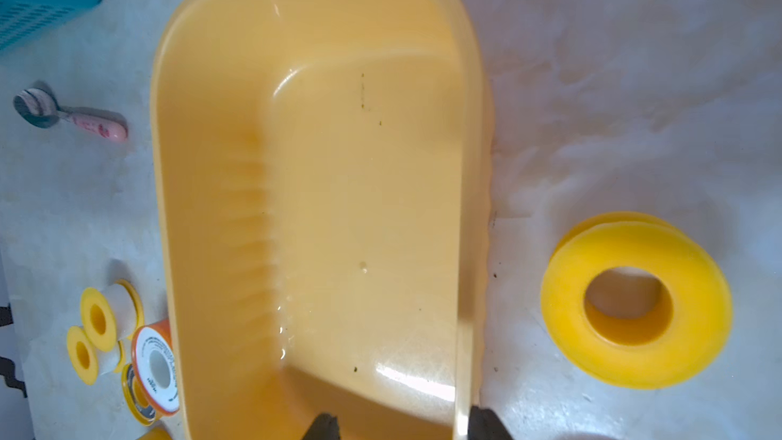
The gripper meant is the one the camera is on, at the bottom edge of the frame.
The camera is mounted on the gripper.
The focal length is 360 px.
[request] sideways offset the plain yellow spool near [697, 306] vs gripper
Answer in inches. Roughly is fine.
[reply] 4 to the right
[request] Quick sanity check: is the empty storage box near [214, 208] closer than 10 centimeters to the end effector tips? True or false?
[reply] false
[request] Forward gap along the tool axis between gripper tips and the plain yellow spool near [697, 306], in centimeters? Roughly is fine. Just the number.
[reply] 3
